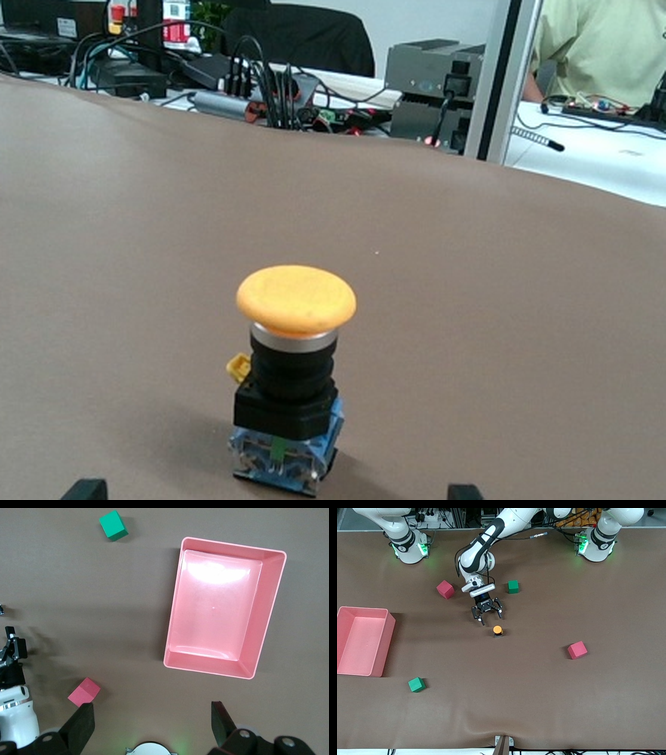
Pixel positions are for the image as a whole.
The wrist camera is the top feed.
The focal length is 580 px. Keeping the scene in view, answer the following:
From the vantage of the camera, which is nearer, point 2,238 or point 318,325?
point 318,325

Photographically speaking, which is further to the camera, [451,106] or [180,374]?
[451,106]

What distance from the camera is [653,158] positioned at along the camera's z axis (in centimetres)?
85.5

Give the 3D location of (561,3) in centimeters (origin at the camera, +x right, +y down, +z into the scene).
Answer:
(59.2, -63.6, 156.3)

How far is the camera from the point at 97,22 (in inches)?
42.54

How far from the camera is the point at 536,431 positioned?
0.802 feet

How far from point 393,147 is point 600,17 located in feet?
3.801

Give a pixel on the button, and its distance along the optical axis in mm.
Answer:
(294, 374), 180 mm

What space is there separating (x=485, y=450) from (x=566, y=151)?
27.44 inches

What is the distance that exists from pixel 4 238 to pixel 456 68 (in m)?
0.535

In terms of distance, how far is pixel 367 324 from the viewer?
0.314 meters

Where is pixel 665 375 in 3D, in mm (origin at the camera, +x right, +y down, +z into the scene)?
(171, 65, 295)

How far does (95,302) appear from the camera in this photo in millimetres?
307

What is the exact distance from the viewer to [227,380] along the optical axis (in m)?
0.254

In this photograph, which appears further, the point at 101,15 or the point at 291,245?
the point at 101,15

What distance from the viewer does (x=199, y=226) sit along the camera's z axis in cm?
42.2

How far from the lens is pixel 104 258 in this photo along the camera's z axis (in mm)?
356

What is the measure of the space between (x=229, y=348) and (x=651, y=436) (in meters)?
0.196
